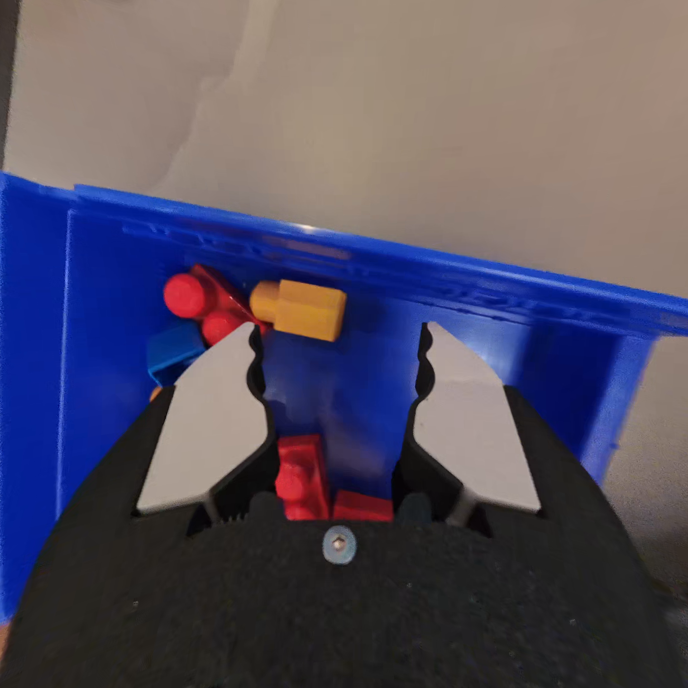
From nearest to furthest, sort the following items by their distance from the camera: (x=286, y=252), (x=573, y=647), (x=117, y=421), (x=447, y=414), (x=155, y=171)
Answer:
(x=573, y=647)
(x=447, y=414)
(x=286, y=252)
(x=117, y=421)
(x=155, y=171)

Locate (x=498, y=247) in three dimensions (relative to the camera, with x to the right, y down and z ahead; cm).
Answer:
(10.1, -6.3, 19.0)

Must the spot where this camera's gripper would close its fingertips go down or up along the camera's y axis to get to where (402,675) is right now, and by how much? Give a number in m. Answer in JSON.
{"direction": "down", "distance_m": 0.052}

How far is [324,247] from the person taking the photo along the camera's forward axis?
4.16 inches

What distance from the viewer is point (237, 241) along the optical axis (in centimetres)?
12.6

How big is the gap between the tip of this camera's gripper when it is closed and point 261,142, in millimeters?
147

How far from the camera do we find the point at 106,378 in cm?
16.9

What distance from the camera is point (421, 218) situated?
192 mm

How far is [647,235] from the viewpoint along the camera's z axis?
18.0 cm

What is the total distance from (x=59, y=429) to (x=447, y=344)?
0.655 feet

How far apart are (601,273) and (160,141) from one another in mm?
310

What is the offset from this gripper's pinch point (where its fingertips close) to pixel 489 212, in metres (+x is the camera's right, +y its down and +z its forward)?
(0.095, -0.076, 0.044)

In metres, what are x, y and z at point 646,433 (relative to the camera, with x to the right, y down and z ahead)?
(0.207, 0.061, 0.197)

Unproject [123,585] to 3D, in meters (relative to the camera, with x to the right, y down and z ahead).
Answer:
(-0.036, 0.039, 0.047)

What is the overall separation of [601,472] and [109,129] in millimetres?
378

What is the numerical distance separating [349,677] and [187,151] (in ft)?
0.870

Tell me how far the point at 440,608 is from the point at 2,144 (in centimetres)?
36.7

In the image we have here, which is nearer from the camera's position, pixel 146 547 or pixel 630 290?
pixel 146 547

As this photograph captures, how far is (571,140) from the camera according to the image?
17.6 cm

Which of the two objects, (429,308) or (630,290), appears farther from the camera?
(429,308)

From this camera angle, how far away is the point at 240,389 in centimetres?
8.7

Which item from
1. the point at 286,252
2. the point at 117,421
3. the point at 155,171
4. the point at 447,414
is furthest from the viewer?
the point at 155,171

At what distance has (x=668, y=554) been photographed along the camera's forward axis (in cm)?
20.8

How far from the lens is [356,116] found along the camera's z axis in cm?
18.7

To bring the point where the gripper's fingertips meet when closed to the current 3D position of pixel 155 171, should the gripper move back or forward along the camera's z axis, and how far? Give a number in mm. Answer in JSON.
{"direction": "forward", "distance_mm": 62}
